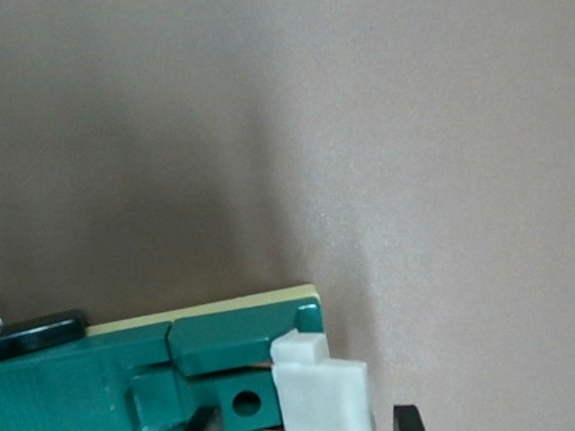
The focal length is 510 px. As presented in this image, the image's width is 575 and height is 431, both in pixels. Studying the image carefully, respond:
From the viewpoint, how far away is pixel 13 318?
19.8cm

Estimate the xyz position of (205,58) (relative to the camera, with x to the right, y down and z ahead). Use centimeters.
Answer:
(-3.0, -5.8, 19.7)

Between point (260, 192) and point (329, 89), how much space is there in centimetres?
4.8

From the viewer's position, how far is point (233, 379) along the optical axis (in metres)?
0.156

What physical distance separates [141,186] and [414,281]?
0.373 feet

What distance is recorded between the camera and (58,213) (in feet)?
0.647

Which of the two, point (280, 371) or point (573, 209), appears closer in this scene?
point (280, 371)

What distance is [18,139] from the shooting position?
196 millimetres

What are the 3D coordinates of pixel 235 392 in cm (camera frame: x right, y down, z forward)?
(-1.6, 5.5, 15.6)

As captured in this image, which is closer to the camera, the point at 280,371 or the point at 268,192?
the point at 280,371

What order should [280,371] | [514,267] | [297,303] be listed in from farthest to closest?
[514,267] → [297,303] → [280,371]

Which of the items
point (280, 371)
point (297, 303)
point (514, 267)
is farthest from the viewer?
point (514, 267)

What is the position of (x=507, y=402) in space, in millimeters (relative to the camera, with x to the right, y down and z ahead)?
(97, 82, 208)

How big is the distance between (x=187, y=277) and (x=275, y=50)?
93mm

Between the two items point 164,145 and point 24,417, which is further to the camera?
point 164,145

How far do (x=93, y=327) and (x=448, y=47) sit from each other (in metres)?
0.175

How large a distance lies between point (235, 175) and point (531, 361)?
0.149 metres

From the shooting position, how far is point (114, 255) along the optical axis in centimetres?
19.8

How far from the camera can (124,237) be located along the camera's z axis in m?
0.198

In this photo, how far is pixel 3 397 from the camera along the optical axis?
0.169 metres

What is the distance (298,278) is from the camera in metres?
0.202

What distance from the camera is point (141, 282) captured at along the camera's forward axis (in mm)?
199

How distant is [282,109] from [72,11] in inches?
3.22
